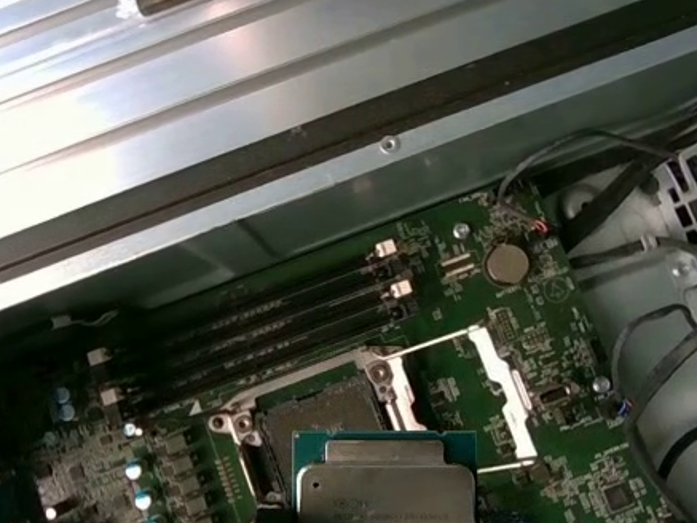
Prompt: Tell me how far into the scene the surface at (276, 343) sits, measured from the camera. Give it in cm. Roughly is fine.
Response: ~31 cm

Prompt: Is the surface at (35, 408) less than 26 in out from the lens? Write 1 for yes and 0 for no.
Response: 1

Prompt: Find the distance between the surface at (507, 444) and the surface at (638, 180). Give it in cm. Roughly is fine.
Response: ~15 cm

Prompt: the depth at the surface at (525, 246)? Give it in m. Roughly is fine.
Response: ~0.32 m

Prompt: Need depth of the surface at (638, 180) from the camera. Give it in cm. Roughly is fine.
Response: ~32 cm

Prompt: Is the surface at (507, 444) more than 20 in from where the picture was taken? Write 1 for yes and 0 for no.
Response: 0

